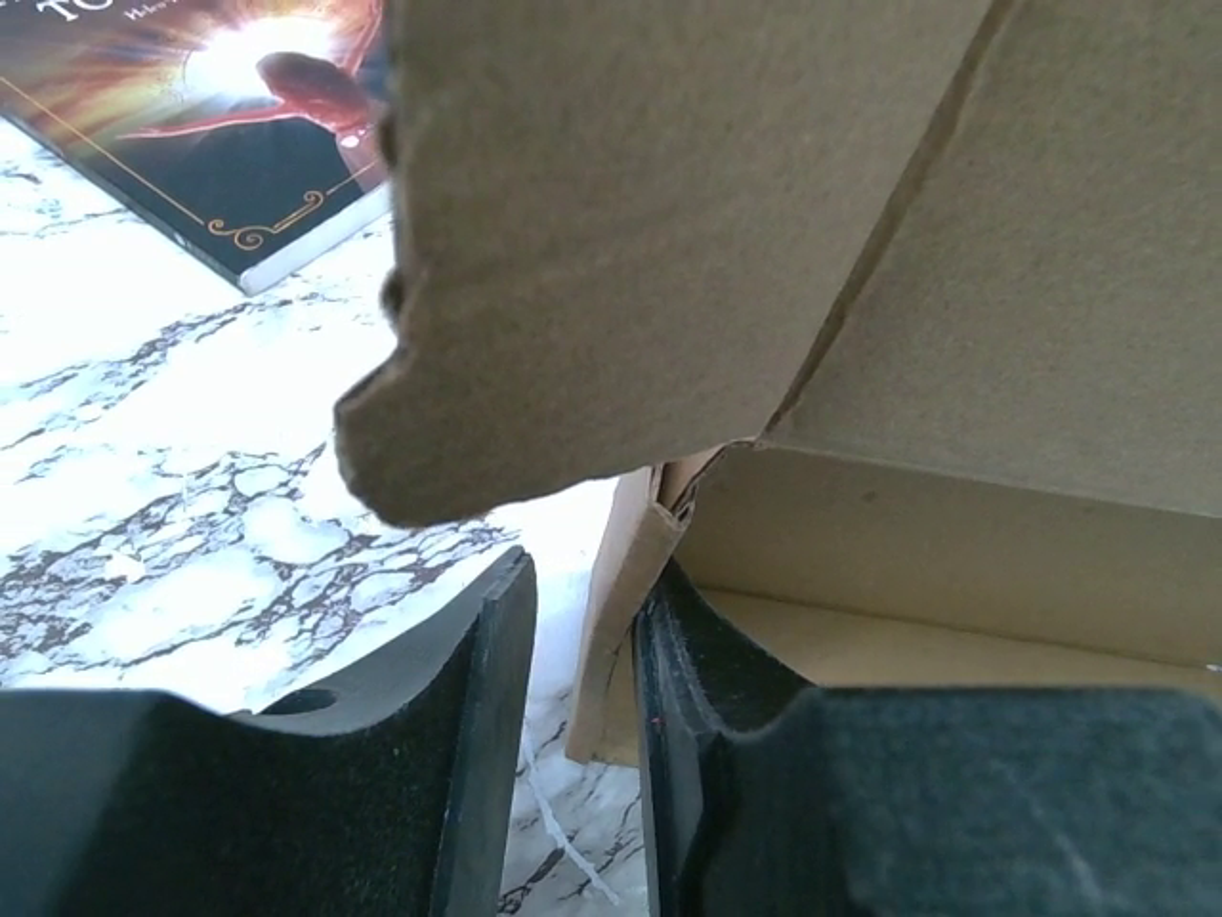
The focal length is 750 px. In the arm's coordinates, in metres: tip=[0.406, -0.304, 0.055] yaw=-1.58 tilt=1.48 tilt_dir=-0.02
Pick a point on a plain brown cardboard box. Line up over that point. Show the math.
Plain brown cardboard box: pixel (888, 243)
Going straight down, the gripper lands at: (560, 637)
Gap right in the picture ≈ 0.016 m
Gap up in the picture ≈ -0.014 m (as if seen from straight overhead; perspective puts the point's pixel above the landing spot)
Picture right, in the arm's axes = (cos(yaw), sin(yaw)) = (cos(-1.58), sin(-1.58)) = (-0.009, -1.000)
Picture up, in the arm's axes = (-sin(yaw), cos(yaw)) = (1.000, -0.009)
Move = gap right × picture right + gap up × picture up = 0.016 × (-0.009, -1.000) + (-0.014) × (1.000, -0.009) = (-0.014, -0.016) m
Goal = tip + move = (0.406, -0.304) + (-0.014, -0.016) = (0.392, -0.320) m
Length of the move = √((-0.014)² + (-0.016)²) = 0.021 m
Lined up before moving (within 0.02 m)? 0.021 ≥ 0.02, so no
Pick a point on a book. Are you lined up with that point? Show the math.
Book: pixel (222, 115)
Going straight down, the gripper lands at: (560, 637)
Gap right in the picture ≈ -0.121 m
Gap up in the picture ≈ 0.166 m
Picture right, in the arm's axes = (cos(yaw), sin(yaw)) = (cos(-1.58), sin(-1.58)) = (-0.009, -1.000)
Picture up, in the arm's axes = (-sin(yaw), cos(yaw)) = (1.000, -0.009)
Move = gap right × picture right + gap up × picture up = -0.121 × (-0.009, -1.000) + 0.166 × (1.000, -0.009) = (0.167, 0.120) m
Goal = tip + move = (0.406, -0.304) + (0.167, 0.120) = (0.573, -0.184) m
Length of the move = √(0.167² + 0.120²) = 0.206 m
Lined up (within 0.02 m)? 0.206 ≥ 0.02, so no
